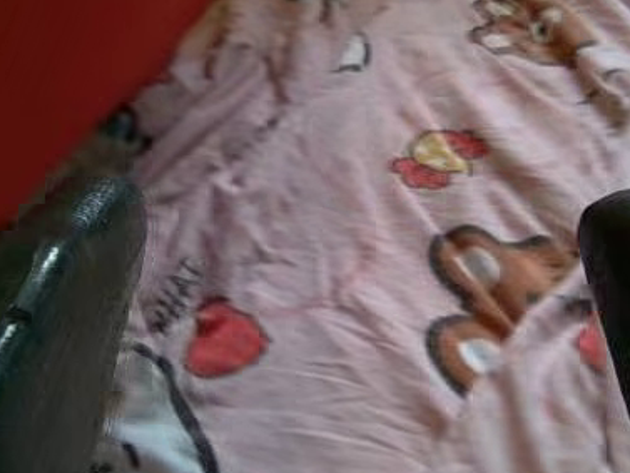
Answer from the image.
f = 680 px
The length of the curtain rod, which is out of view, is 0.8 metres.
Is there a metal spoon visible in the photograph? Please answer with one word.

No

Seen from the camera, which is farther off, the spot at pixel (244, 386) or the pink cartoon-print blanket at (482, 146)?

the pink cartoon-print blanket at (482, 146)

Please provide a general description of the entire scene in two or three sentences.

The photograph shows a wrinkled pink fabric printed with cartoon animals and other colourful motifs. Dark gripper fingers are visible at the left and right edges, and a plain red area fills the upper-left corner.

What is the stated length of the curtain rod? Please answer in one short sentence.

The stated length of the curtain rod is 0.8 metres.

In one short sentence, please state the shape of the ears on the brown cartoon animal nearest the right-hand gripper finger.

The ears are rounded.

Find the depth of the spot at pixel (492, 109).

about 71.0 cm

